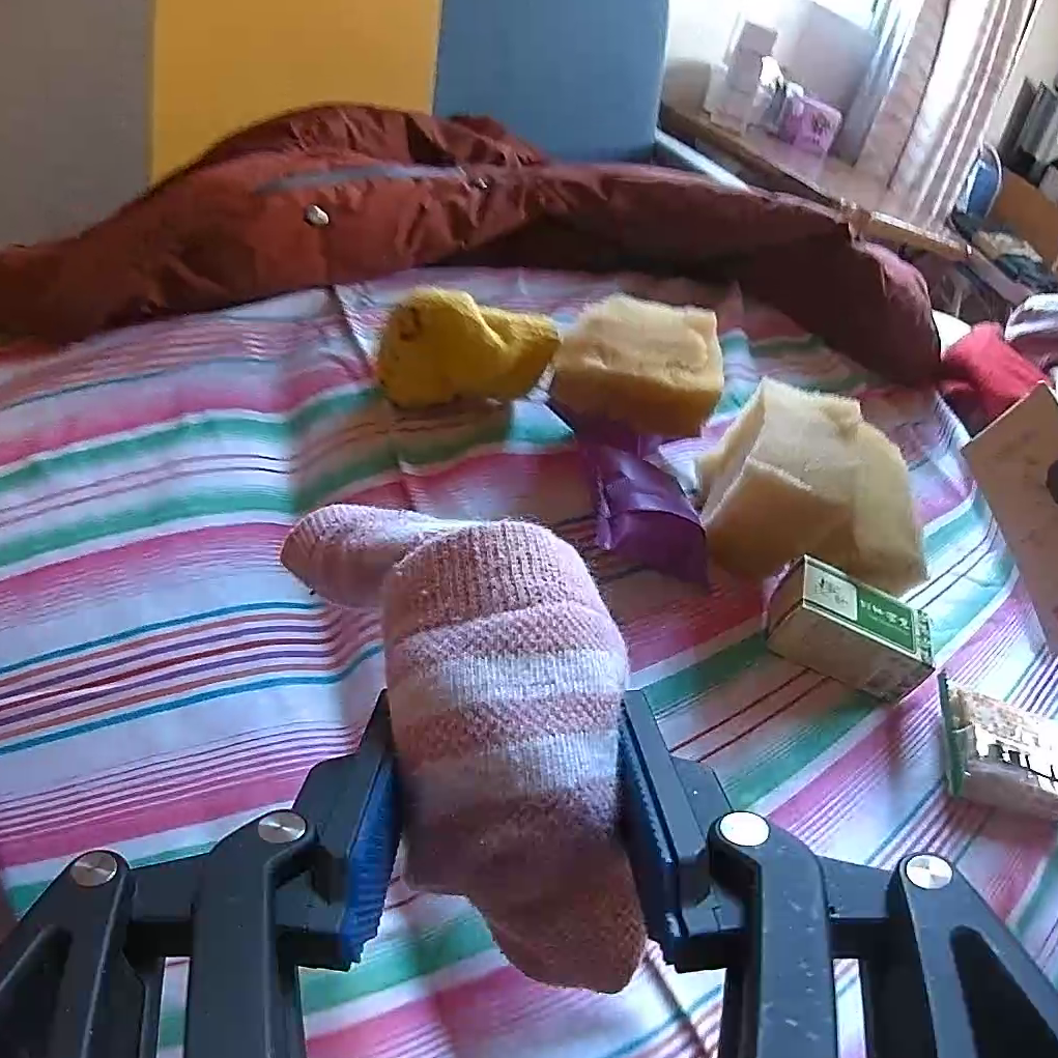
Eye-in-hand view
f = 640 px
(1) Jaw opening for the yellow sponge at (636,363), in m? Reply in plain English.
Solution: Measured across, the yellow sponge at (636,363) comes to 0.070 m.
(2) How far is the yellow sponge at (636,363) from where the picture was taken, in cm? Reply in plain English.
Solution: The depth of the yellow sponge at (636,363) is 25.3 cm.
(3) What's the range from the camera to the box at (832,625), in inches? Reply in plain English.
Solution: From where the picture was taken, the box at (832,625) is about 8.7 in away.
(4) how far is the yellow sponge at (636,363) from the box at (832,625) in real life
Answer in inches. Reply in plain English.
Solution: A string stretched from the box at (832,625) to the yellow sponge at (636,363) would measure 5.2 in.
